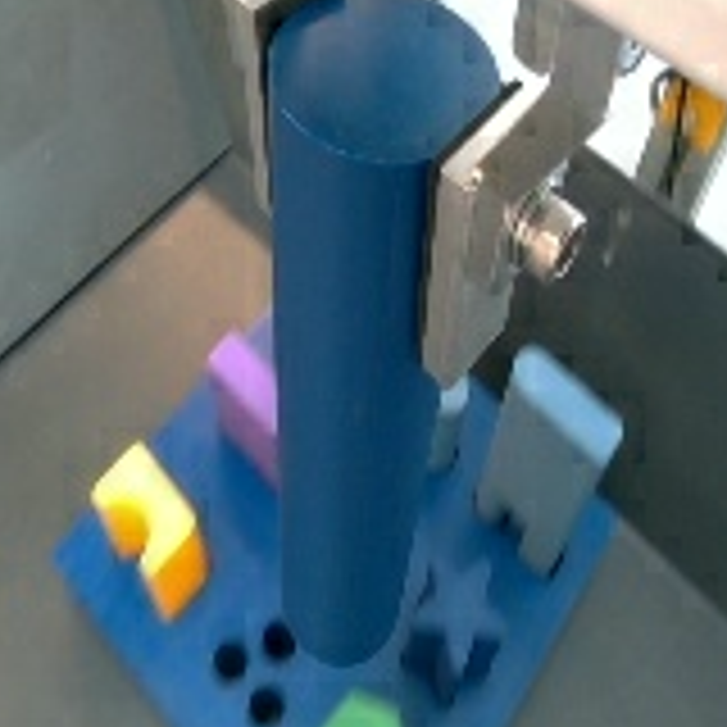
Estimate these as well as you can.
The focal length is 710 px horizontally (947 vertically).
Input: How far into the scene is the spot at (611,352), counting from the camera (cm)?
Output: around 42.6 centimetres
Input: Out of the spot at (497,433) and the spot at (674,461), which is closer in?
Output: the spot at (497,433)
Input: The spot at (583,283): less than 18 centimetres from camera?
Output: nope
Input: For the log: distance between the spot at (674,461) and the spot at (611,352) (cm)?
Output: around 6.1 centimetres
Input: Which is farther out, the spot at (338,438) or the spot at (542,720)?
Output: the spot at (542,720)
